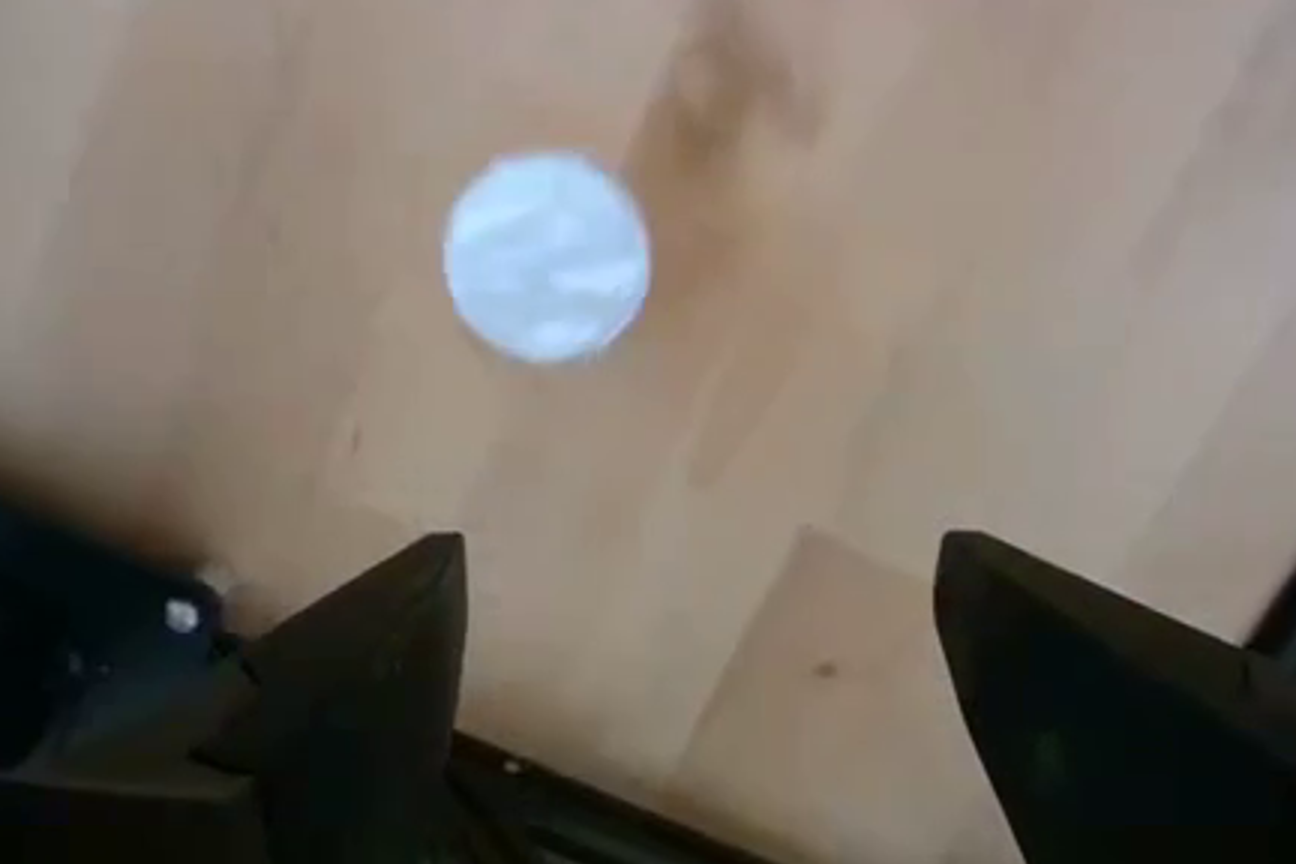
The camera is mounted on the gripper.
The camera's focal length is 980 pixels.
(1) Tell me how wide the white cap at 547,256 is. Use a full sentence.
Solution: The breadth of the white cap at 547,256 is about 45mm.
